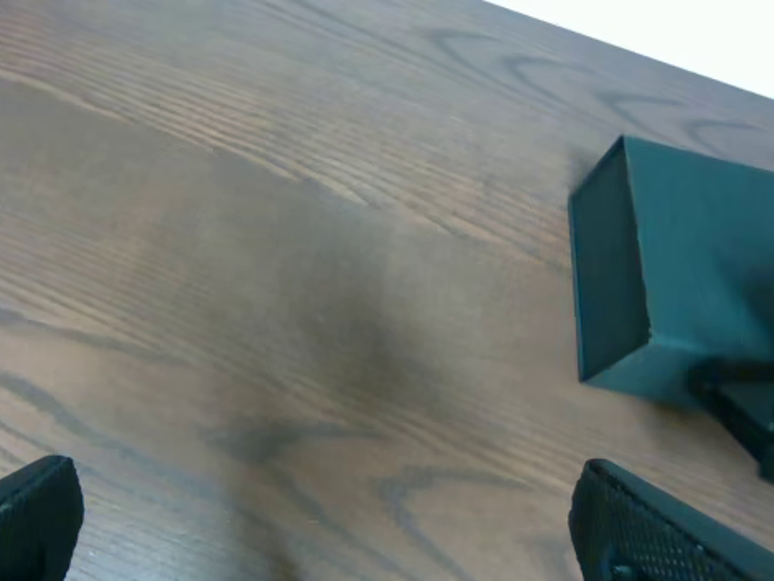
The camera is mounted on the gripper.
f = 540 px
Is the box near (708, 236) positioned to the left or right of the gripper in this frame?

right

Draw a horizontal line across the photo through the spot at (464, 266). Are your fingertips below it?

yes

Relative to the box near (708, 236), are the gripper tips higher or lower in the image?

lower

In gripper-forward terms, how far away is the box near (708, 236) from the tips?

28.1 centimetres

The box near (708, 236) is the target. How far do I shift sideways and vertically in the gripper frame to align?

right 26.8 centimetres, down 5.3 centimetres

